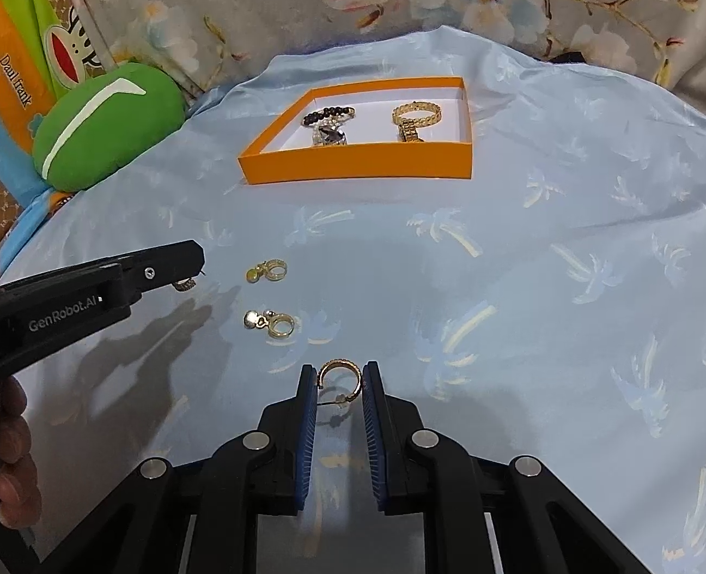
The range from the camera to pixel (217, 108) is 52 cm.
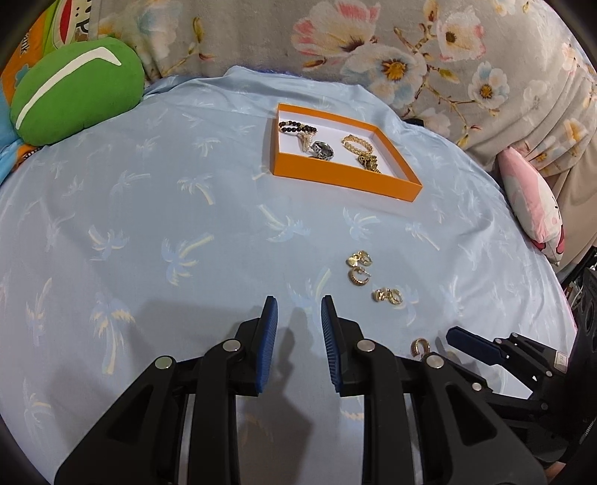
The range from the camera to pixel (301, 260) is 19 cm.
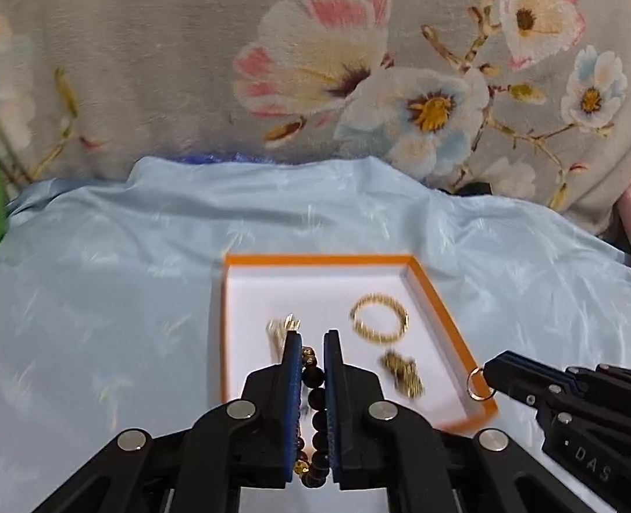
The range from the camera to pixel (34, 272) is 29 cm.
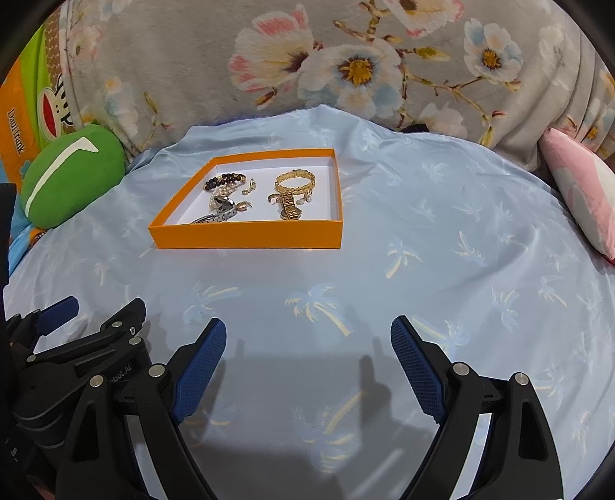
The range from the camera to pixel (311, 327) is 16 cm.
